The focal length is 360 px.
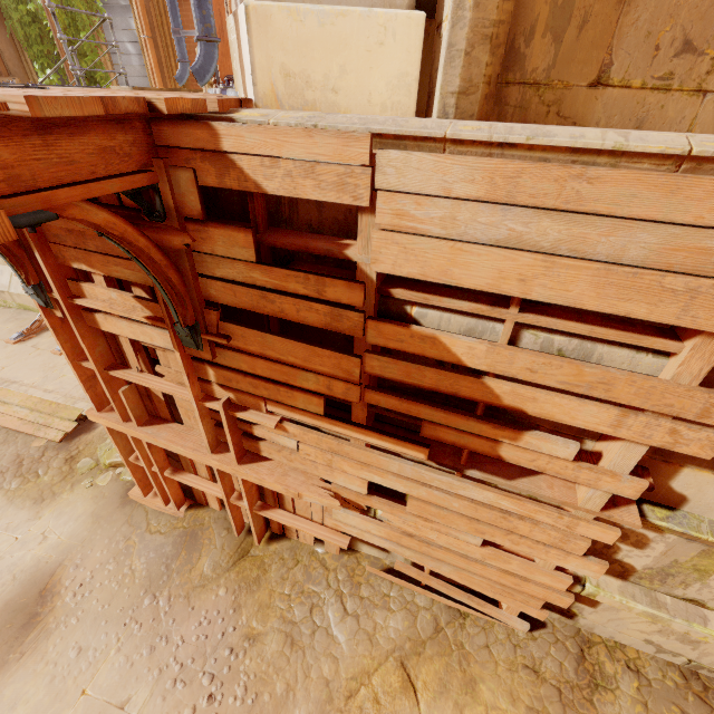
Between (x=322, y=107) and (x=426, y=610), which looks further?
(x=426, y=610)

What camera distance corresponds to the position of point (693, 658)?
10.5 ft

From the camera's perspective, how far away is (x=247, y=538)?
464 centimetres

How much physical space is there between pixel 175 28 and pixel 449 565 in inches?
257

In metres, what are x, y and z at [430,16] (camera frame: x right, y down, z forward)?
(0.49, -2.28, 2.39)

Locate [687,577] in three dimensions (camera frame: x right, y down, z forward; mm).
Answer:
(2510, 1672, 2709)

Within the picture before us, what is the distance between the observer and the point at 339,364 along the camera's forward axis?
2.48 meters

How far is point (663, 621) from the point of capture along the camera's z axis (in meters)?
2.82

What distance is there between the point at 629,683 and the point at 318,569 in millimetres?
3133

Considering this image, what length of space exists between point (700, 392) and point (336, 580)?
3.90 meters

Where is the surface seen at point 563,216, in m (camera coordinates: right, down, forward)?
(0.89, -0.60, 1.54)

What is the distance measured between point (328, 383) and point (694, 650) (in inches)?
158

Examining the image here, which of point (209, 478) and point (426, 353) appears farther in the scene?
point (209, 478)

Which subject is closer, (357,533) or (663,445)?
(663,445)

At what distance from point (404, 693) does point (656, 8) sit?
551cm

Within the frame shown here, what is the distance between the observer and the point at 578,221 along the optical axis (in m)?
1.53

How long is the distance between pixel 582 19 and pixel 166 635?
6.27 meters

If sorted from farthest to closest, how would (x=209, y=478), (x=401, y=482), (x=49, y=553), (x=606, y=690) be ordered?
(x=49, y=553) → (x=209, y=478) → (x=606, y=690) → (x=401, y=482)

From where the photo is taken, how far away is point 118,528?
16.3ft

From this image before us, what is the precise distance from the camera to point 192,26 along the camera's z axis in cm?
1065

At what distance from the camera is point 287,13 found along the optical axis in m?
2.13

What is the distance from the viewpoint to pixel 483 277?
1804mm

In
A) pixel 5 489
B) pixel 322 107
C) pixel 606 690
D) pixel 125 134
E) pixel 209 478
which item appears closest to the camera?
pixel 125 134
